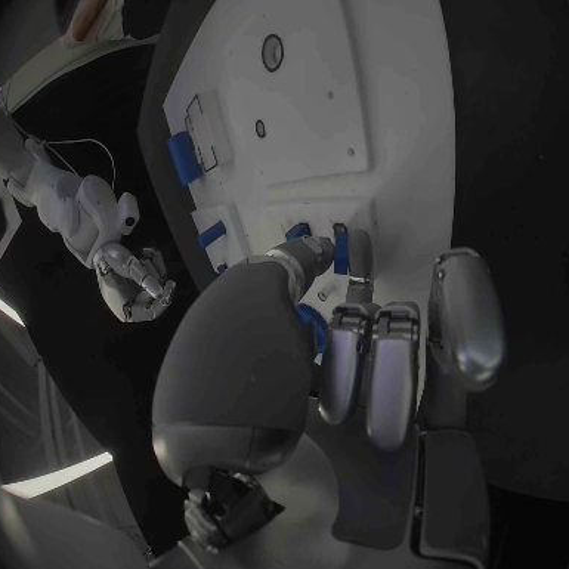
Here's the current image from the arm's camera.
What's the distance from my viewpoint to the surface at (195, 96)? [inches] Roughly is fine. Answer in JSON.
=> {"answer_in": 7}
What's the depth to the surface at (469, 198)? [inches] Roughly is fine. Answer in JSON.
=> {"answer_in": 3}
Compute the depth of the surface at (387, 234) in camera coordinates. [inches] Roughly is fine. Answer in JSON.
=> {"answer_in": 5}
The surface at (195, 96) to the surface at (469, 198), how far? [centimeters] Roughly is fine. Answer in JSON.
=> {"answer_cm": 25}
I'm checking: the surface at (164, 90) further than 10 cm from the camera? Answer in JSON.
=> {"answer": true}
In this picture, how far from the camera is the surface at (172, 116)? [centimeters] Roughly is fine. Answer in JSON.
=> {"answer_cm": 27}
